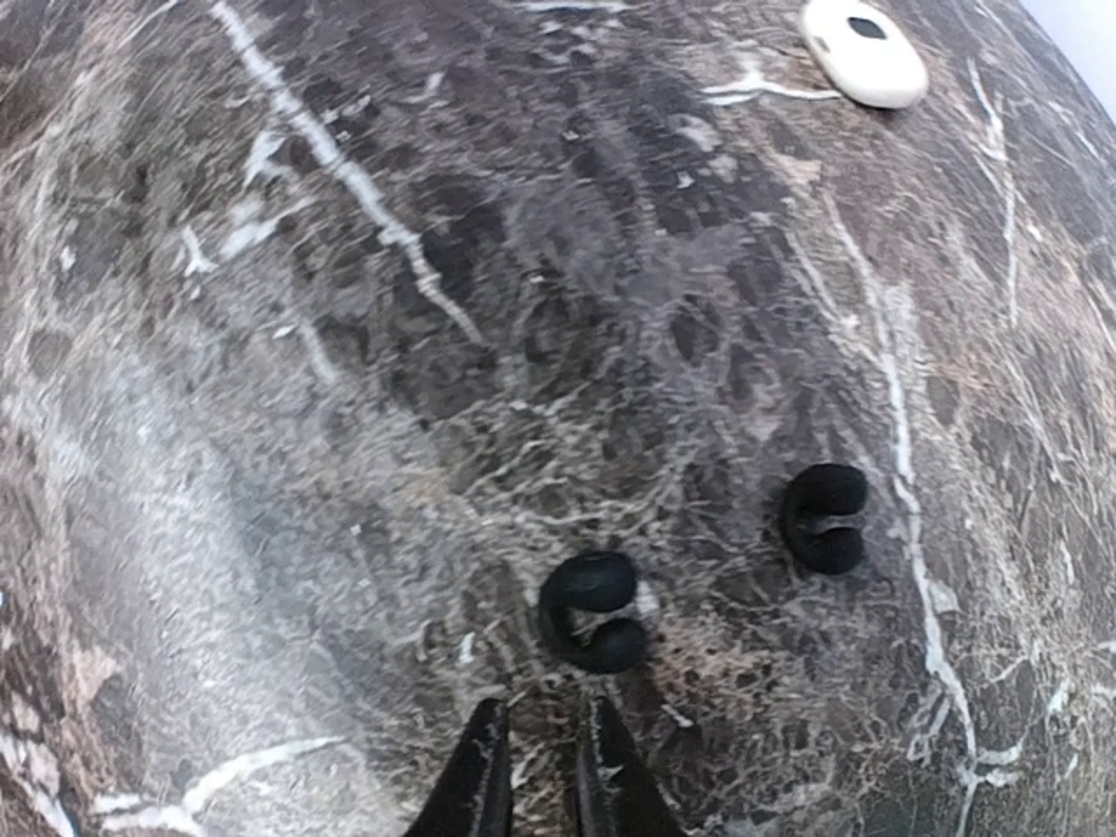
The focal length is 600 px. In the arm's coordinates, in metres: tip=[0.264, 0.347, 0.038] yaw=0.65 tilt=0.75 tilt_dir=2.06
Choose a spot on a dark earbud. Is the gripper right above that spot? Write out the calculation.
Dark earbud: pixel (593, 604)
Where the gripper would land: (526, 698)
Error right in the picture ≈ 0.014 m
Error up in the picture ≈ 0.021 m
Picture right, in the arm's axes = (cos(yaw), sin(yaw)) = (cos(0.65), sin(0.65)) = (0.796, 0.605)
Picture up, in the arm's axes = (-sin(yaw), cos(yaw)) = (-0.605, 0.796)
Move = error right × picture right + error up × picture up = 0.014 × (0.796, 0.605) + 0.021 × (-0.605, 0.796) = (-0.002, 0.025) m
New position = tip + move = (0.264, 0.347) + (-0.002, 0.025) = (0.262, 0.372) m
Length of the move = √((-0.002)² + 0.025²) = 0.025 m
Lined up (within 0.02 m)? 0.025 ≥ 0.02, so no
